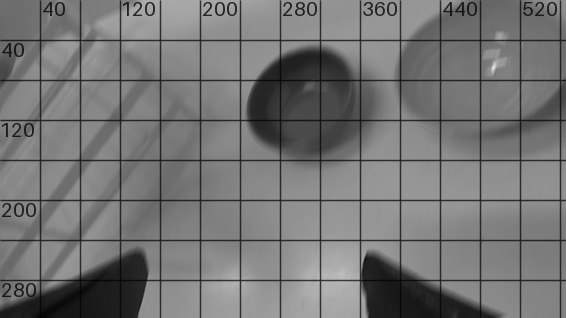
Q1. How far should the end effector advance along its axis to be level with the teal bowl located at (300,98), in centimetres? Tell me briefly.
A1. 29 centimeters or so.

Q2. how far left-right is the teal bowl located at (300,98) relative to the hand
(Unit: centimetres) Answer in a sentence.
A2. It comes to 4 centimeters right.

